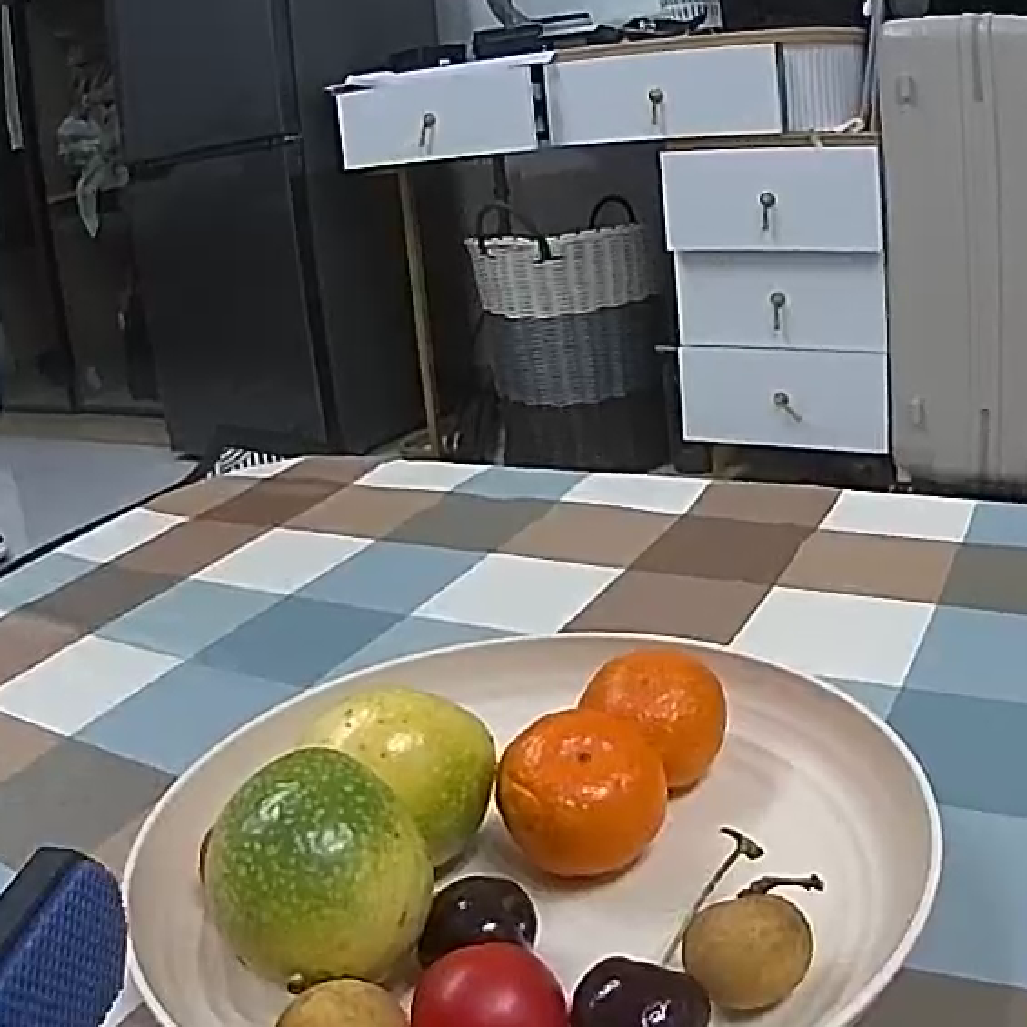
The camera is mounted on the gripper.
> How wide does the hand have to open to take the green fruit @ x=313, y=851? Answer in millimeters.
47
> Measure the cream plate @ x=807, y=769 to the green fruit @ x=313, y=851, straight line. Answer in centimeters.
14.6
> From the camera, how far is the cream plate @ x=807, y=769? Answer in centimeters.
30.0
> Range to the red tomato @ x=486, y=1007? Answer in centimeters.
19.8
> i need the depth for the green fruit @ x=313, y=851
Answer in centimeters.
21.0
